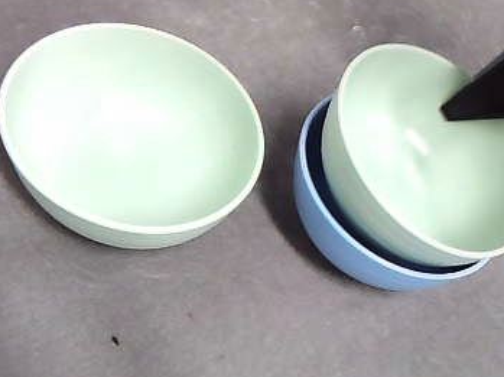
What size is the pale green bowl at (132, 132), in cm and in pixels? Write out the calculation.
Actual size ≈ 14.0 cm
Opposite edges: (49, 36), (209, 227)
Size in the image = sqrt((209 - 49)^2 + (227 - 36)^2) = 249 px
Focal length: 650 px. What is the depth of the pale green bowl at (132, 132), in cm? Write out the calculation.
Distance from the camera = focal length * actual size / size in the image = 650 * 14.0 / 249 = 36.5 cm
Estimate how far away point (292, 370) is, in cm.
37.4
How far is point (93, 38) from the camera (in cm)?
37.2
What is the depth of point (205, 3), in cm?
48.9
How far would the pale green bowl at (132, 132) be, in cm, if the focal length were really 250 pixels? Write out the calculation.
Distance from the camera = focal length * actual size / size in the image = 250 * 14.0 / 249 = 14.1 cm
